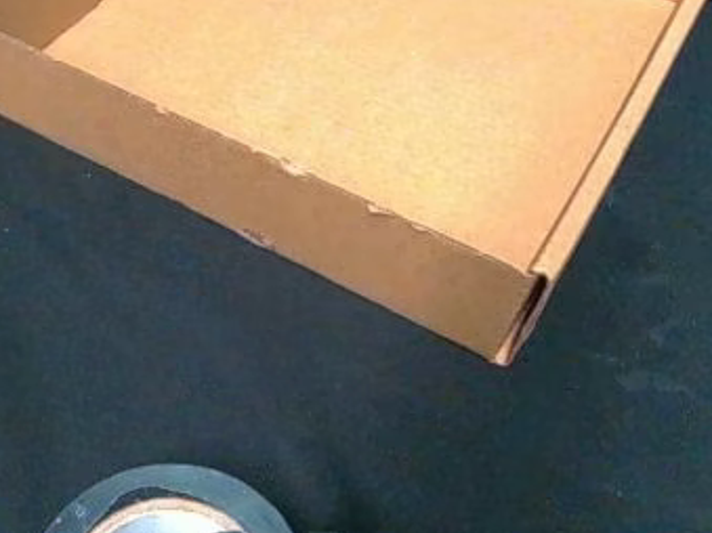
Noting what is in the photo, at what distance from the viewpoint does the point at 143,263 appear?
0.241 meters

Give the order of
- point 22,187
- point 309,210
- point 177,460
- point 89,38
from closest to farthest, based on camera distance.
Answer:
point 177,460 < point 309,210 < point 22,187 < point 89,38

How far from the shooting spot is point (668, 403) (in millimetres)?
232

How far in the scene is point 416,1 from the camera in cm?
33.5

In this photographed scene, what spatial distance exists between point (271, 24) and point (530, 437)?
18.4 centimetres

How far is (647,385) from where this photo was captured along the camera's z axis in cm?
23.5

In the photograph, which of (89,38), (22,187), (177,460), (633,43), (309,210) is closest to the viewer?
(177,460)

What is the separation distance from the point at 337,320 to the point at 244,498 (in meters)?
0.068

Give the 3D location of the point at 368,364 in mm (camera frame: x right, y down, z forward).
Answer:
(3, 27, 228)

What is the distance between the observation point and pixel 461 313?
0.740 feet

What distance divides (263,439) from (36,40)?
6.90 inches

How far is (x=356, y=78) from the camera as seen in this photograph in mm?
302

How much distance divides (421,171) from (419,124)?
2.1 cm

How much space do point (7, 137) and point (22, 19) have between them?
0.044 metres

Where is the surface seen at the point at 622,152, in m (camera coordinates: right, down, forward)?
(0.069, -0.030, 0.229)

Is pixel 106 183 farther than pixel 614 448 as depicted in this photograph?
Yes

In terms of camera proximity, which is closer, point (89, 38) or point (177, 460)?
point (177, 460)

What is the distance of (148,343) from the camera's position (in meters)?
0.223

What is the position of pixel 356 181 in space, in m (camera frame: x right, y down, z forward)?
(-0.001, -0.027, 0.271)

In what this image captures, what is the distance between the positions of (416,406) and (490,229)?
0.070 m

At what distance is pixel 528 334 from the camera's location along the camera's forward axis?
0.746 ft

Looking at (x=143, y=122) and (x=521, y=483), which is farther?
(x=143, y=122)

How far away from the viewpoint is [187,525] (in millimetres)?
179
